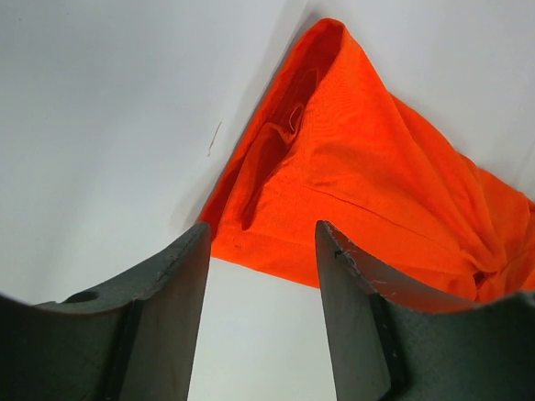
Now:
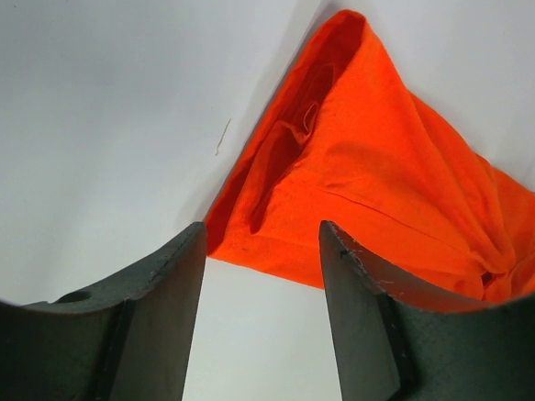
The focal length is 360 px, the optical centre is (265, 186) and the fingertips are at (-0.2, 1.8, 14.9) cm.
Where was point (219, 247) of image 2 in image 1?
[213, 244]
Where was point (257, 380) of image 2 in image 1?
[255, 379]
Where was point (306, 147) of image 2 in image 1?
[292, 146]
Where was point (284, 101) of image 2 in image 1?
[271, 104]
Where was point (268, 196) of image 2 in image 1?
[258, 194]
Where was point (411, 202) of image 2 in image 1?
[398, 200]
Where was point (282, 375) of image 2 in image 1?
[279, 375]
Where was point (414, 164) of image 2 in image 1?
[399, 164]
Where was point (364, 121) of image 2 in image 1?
[349, 122]
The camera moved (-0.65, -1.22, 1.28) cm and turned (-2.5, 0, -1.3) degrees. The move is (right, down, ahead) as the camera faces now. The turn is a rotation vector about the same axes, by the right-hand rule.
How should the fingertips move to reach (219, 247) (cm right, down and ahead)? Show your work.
Same point in image 1: (213, 244)
Lens distortion: small
Without the rotation = (213, 244) rotated by (2.5, 0, 1.3) degrees = (212, 227)
Disparity in y = 227 - 247 = -20 px
Pixels from centre = 227 - 186 = 41 px
Depth = (focal length * move down - pixels from centre * move ahead) / disparity = (360 * (-1.22) - 41 * 1.28) / (-20) = (-439.2 - 52.48) / (-20) = -491.68 / (-20) = 24.6 cm
Right of the camera = (x - centre x) * depth / focal length = (219 - 265) * 24.6 / 360 = -3.1 cm
Down from the camera = (y - centre y) * depth / focal length = (247 - 186) * 24.6 / 360 = 4.2 cm
From the fingertips = (right, down, depth) - fingertips = (-3.1, 4.2, 24.6) - (-0.2, 1.8, 14.9) = (-2.9, 2.4, 9.7) cm
Between the fingers? no
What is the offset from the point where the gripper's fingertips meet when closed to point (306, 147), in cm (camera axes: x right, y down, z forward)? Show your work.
Same point in image 1: (292, 146)
Lens distortion: small
Without the rotation = (292, 146) rotated by (2.5, 0, 1.3) degrees = (293, 131)
Disparity in y = 131 - 147 = -16 px
Pixels from centre = 131 - 186 = -55 px
Depth = (focal length * move down - pixels from centre * move ahead) / disparity = (360 * (-1.22) - (-55) * 1.28) / (-16) = (-439.2 - (-70.4)) / (-16) = -368.8 / (-16) = 23.1 cm
Right of the camera = (x - centre x) * depth / focal length = (306 - 265) * 23.1 / 360 = 2.6 cm
Down from the camera = (y - centre y) * depth / focal length = (147 - 186) * 23.1 / 360 = -2.5 cm
From the fingertips = (right, down, depth) - fingertips = (2.6, -2.5, 23.1) - (-0.2, 1.8, 14.9) = (2.8, -4.3, 8.2) cm
Between the fingers? no
